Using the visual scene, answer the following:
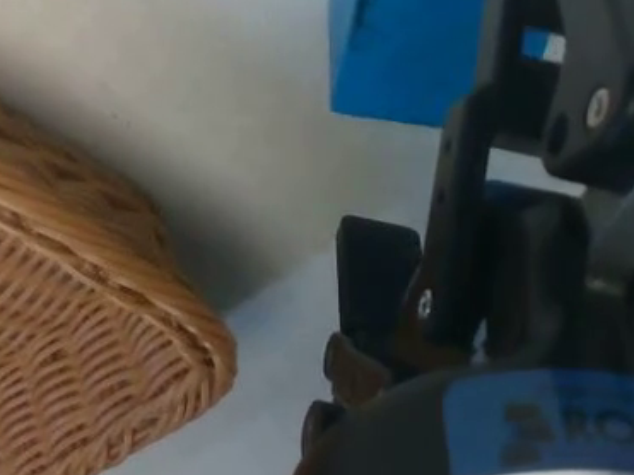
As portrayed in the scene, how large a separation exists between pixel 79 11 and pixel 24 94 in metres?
0.038

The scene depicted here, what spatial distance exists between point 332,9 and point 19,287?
157 mm

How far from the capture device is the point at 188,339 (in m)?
0.307

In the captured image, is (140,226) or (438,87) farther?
(140,226)

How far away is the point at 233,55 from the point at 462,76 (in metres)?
0.085

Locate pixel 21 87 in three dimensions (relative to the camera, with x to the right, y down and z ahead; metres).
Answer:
(-0.092, -0.047, 0.325)

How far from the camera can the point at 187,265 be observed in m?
0.382

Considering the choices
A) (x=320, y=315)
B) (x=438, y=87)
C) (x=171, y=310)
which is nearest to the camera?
(x=438, y=87)

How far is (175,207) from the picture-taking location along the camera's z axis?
361mm

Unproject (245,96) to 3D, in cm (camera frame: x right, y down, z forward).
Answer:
(-2.3, -4.5, 32.7)

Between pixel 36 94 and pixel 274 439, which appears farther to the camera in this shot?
pixel 274 439

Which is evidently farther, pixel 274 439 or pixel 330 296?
pixel 274 439

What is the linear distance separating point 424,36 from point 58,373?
0.666 ft

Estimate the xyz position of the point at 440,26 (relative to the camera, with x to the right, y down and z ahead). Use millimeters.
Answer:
(30, -51, 249)

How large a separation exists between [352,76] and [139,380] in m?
0.143

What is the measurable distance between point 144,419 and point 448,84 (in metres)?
0.156

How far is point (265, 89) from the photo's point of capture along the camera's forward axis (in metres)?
0.325

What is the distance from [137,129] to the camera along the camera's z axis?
0.337 meters

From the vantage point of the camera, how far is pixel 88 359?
1.222 feet

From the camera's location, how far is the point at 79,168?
33.0 cm

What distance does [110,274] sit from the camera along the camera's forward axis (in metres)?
0.290

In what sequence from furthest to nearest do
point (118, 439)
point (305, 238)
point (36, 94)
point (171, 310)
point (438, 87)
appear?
1. point (305, 238)
2. point (118, 439)
3. point (36, 94)
4. point (171, 310)
5. point (438, 87)

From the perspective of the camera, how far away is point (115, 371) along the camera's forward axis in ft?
1.183
